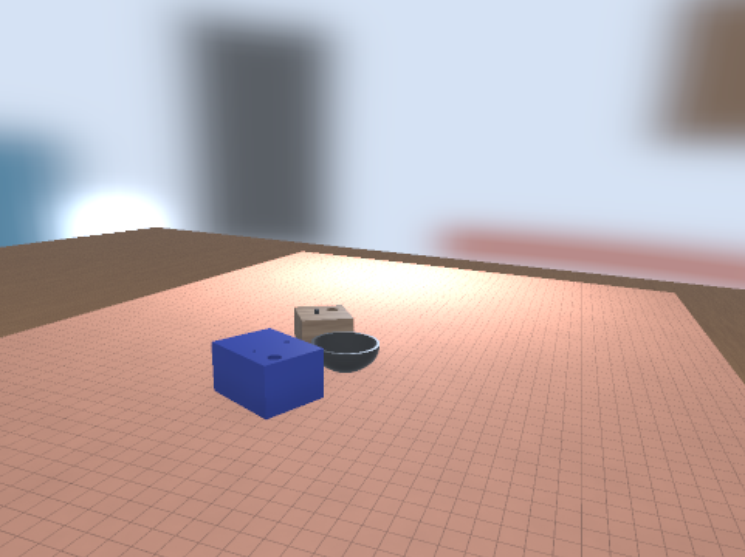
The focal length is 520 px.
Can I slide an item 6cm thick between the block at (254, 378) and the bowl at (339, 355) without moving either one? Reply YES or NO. NO
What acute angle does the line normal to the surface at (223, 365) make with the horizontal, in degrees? 0°
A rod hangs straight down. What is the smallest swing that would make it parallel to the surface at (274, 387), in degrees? 0°
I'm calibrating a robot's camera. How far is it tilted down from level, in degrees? 12°
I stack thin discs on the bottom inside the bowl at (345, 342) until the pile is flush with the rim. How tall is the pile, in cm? 3cm
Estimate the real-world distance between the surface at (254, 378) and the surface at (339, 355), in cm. 14cm
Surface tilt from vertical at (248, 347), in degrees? 90°
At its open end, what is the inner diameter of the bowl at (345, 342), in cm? 9cm
